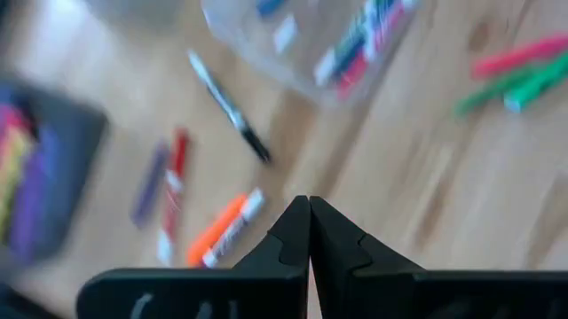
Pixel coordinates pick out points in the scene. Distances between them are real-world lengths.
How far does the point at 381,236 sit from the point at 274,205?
109mm

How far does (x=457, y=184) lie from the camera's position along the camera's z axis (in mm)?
274

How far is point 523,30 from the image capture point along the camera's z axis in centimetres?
27.2

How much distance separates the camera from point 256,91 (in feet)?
0.963

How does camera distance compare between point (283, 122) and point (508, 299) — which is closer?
point (508, 299)

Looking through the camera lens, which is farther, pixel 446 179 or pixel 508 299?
pixel 446 179

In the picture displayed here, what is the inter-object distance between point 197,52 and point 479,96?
283 mm

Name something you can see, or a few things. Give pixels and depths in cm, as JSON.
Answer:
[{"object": "orange marker", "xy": [222, 228], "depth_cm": 29.2}]

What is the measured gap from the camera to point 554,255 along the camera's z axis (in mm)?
265

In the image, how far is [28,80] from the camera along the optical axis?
31.4 centimetres

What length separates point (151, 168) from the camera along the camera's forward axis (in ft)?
0.985

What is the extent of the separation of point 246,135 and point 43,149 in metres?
0.206

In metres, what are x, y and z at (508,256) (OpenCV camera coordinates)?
(0.210, 0.089, 0.268)

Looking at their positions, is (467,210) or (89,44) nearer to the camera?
(467,210)

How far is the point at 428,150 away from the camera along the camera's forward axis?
0.277 m

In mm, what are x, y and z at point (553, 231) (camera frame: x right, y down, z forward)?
(249, 64, 266)

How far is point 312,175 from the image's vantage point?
28.7cm

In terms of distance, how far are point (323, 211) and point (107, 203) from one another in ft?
0.965
